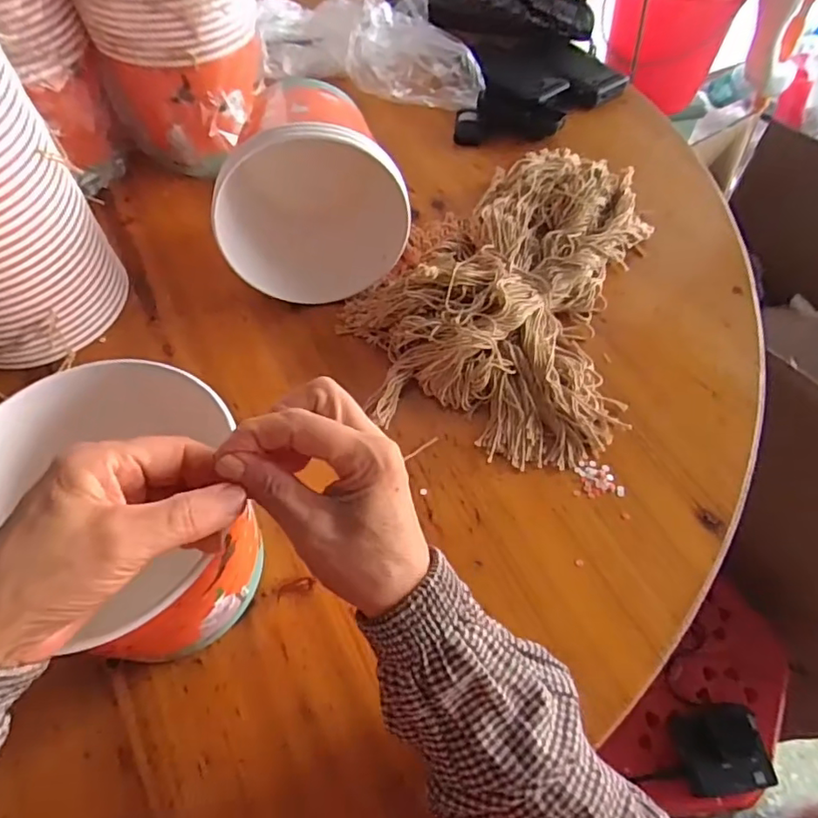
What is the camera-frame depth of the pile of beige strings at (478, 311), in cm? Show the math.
Edges: (526, 153), (524, 468)
Physical span parallel to the image plane ≈ 29.6 cm
Span in the image = √((526 − 524)² + (468 − 153)²) = 315 px
Focal length ≈ 570 px
Depth = focal length × physical span / span in the image = 570 × 29.6 / 315 = 53.6 cm
